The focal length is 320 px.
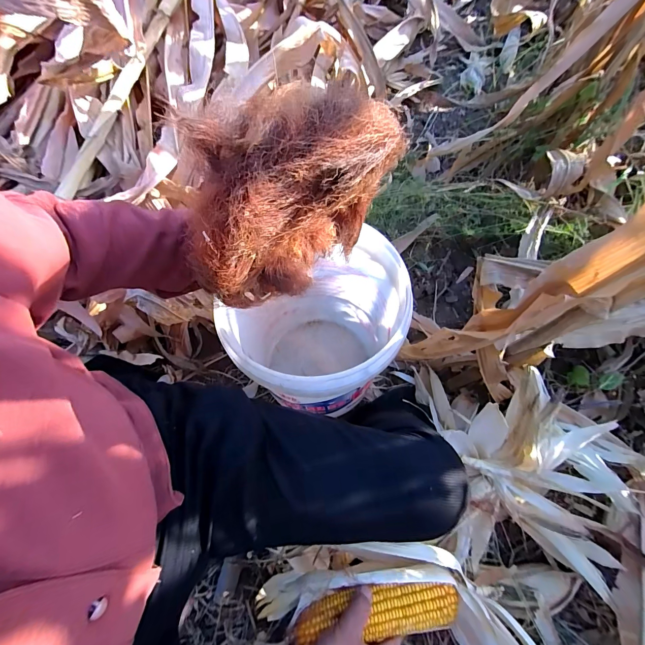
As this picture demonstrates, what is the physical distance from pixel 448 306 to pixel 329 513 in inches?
28.81

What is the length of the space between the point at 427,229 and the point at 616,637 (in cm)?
92.1

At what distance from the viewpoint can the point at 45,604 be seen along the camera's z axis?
0.531 ft

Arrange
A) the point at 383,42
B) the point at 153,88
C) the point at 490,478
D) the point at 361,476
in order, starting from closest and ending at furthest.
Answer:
the point at 361,476, the point at 490,478, the point at 153,88, the point at 383,42

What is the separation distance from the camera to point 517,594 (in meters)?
0.56

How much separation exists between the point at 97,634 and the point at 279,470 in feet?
0.56

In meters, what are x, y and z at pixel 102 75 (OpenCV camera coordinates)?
(-0.426, -0.478, 0.628)

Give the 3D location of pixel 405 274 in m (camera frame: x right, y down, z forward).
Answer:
(0.134, -0.078, 0.526)

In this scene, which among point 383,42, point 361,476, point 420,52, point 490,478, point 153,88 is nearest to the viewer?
point 361,476

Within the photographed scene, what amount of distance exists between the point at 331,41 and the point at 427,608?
0.93 metres

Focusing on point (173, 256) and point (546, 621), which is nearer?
point (173, 256)

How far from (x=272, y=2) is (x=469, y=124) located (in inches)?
28.82

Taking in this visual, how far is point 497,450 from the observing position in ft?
1.94

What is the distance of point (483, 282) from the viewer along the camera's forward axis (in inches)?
16.42

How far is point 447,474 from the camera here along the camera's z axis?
324mm

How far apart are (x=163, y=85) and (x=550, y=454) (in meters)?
1.06

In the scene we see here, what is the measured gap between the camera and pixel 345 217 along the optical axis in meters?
0.41

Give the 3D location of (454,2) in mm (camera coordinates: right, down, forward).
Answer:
(577, -1394, 1412)

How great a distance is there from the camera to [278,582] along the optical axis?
23.20 inches

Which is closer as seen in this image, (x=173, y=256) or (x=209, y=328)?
(x=173, y=256)

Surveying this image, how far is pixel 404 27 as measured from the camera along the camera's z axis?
1.04 meters

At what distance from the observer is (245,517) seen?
1.085ft

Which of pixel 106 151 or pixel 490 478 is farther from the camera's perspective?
pixel 106 151
